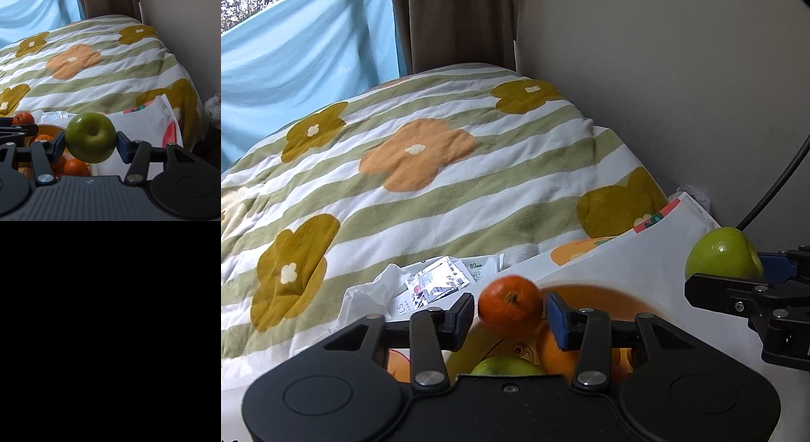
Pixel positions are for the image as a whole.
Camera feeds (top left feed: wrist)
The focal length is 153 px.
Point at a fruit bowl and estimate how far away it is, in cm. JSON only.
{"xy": [48, 128], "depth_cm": 25.3}
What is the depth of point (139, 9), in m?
1.080
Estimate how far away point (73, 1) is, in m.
1.217
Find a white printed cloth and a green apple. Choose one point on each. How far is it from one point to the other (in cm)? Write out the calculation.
White printed cloth: at (144, 128), depth ≈ 24.3 cm
Green apple: at (90, 136), depth ≈ 12.0 cm
Difference in the image plane ≈ 9.4 cm
Depth difference = 24.3 - 12.0 = 12.3 cm
Distance = √(difference in the image plane² + depth difference²) = √(9.4² + 12.3²) = 15.5 cm
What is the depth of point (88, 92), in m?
0.590
